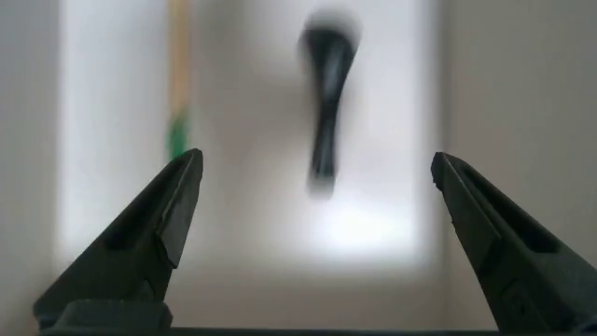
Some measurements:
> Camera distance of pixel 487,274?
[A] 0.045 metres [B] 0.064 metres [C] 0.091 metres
[C] 0.091 metres
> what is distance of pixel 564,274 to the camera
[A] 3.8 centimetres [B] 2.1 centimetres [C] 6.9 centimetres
[C] 6.9 centimetres
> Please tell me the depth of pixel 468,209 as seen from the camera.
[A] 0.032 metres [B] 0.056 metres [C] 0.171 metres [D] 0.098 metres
[D] 0.098 metres
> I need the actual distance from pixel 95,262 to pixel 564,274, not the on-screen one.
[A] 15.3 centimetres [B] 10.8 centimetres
[B] 10.8 centimetres
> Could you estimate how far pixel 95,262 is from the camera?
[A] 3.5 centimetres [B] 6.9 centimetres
[B] 6.9 centimetres
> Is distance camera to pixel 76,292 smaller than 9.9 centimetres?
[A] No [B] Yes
[B] Yes
